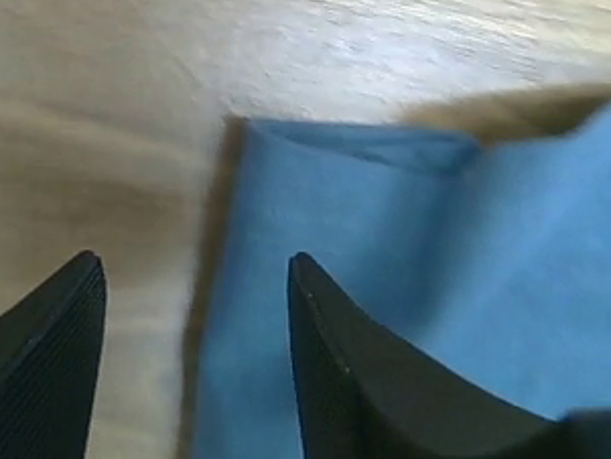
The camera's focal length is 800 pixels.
the spot at 108,139 camera distance (centimetres) = 16.0
the spot at 31,39 compared to the spot at 488,141, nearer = spot at 31,39
the spot at 447,242 depth estimate (centimetres) = 18.7
the spot at 386,413 distance from viewpoint (centimetres) = 7.8
Euclidean distance the spot at 31,39 to the spot at 465,45 (centimetres) = 9.6
